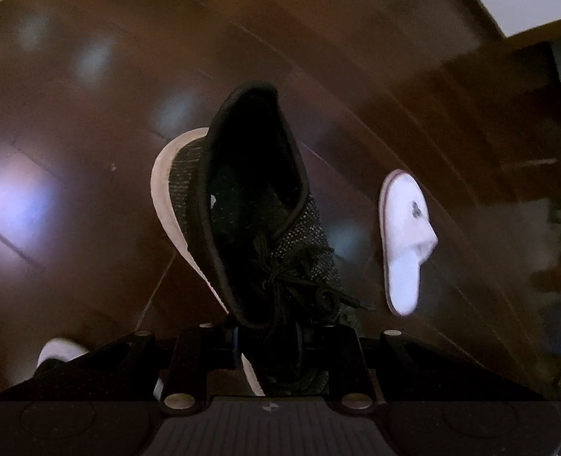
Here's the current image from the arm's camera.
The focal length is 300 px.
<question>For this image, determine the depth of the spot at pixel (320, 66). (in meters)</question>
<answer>Depth: 0.443 m.</answer>
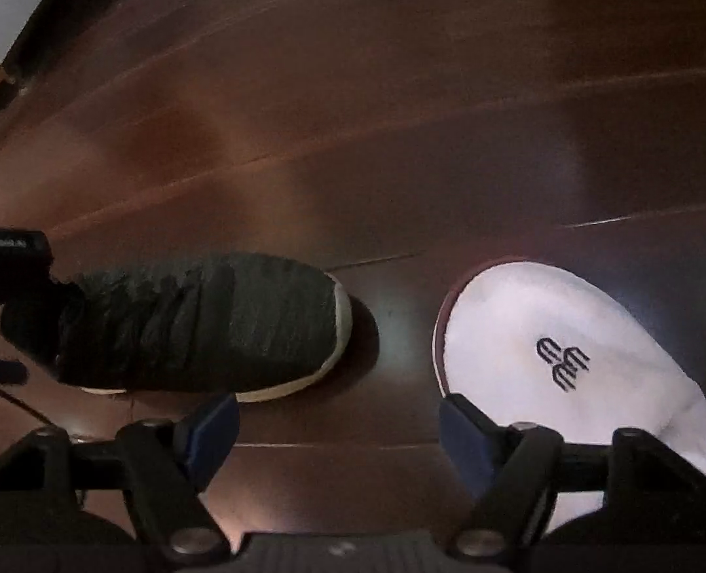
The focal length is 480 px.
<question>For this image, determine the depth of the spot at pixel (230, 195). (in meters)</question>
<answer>Depth: 0.389 m.</answer>
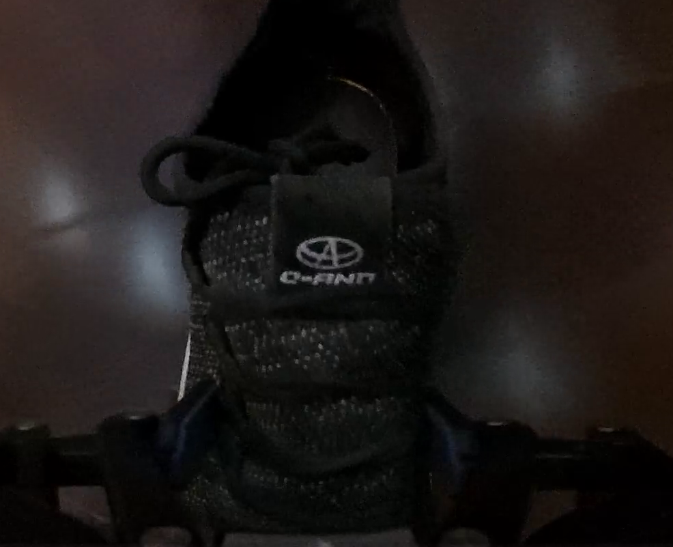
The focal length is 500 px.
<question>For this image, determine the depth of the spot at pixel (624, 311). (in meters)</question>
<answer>Depth: 0.390 m.</answer>
